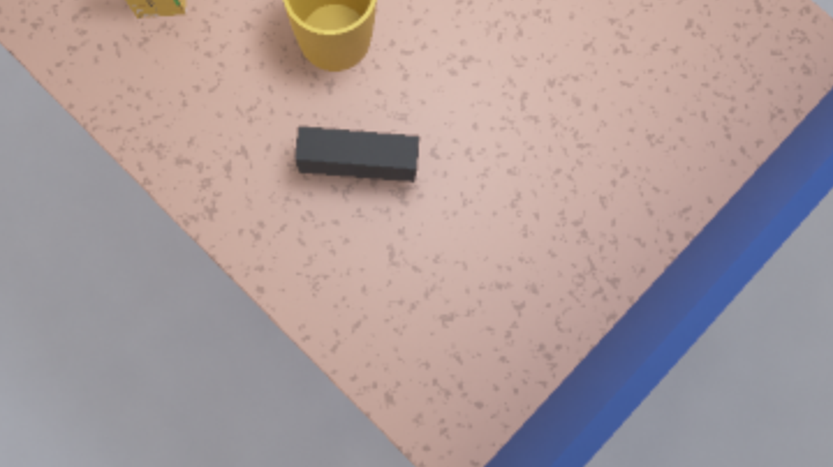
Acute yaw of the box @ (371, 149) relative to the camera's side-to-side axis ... 4 degrees
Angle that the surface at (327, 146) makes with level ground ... 0 degrees
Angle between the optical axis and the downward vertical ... 10 degrees
